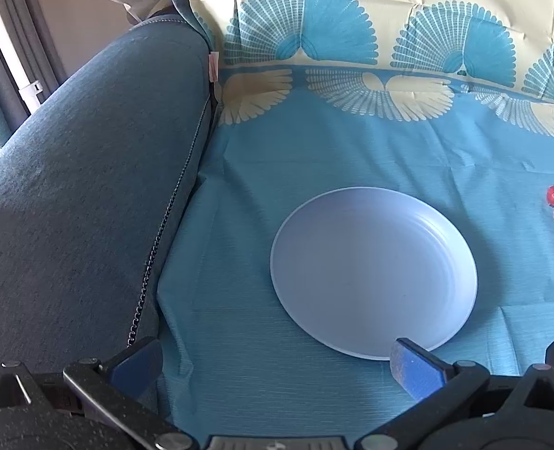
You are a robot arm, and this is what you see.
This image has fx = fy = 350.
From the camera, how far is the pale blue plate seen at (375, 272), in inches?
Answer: Approx. 13.0 inches
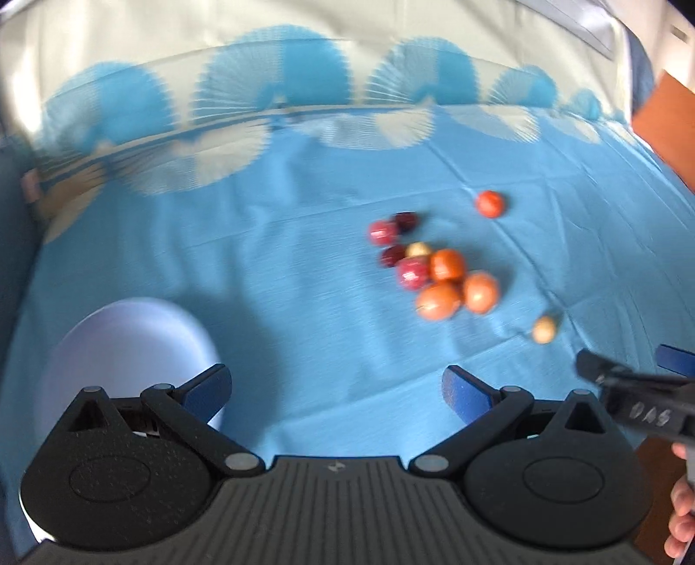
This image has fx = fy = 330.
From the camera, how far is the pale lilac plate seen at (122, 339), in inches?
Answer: Approx. 10.2 inches
